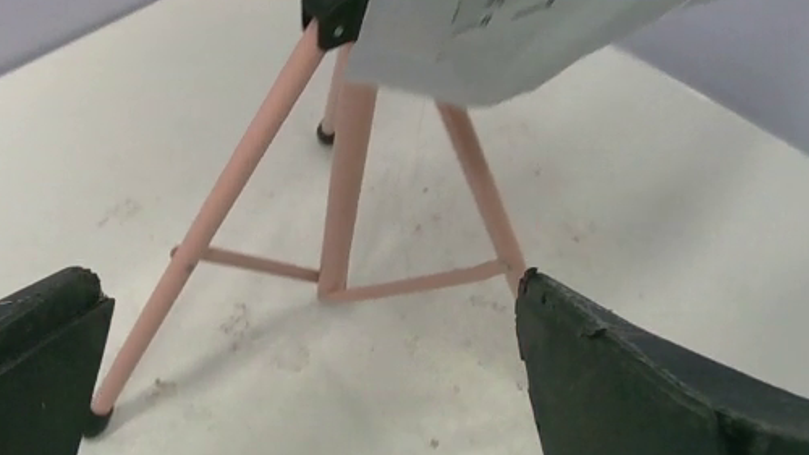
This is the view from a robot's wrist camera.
Input: Is the stand near (x=337, y=0) left or right of the gripper, and by how much (meters)? Answer in JSON. Use signs: + is right.
Output: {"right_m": 0.006}
Input: Along the gripper's axis, how far is the stand near (x=337, y=0) ahead of the jaws (meters)? Answer in JSON.
Output: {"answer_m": 0.172}
